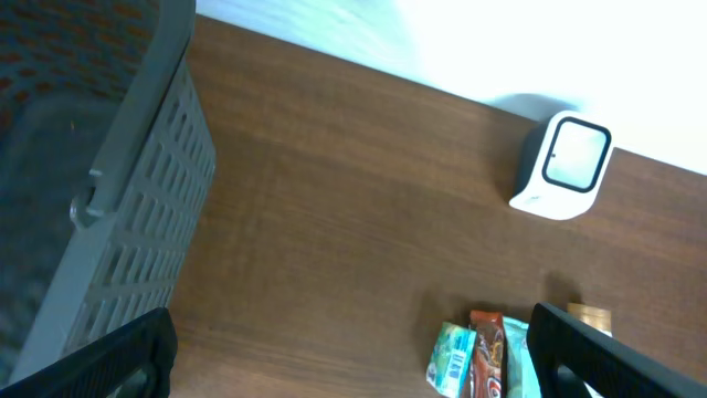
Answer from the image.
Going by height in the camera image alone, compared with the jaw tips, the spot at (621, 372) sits lower.
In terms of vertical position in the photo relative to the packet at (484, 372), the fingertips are further up.
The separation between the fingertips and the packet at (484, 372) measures 418 millimetres.
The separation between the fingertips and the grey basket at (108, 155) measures 154 millimetres.
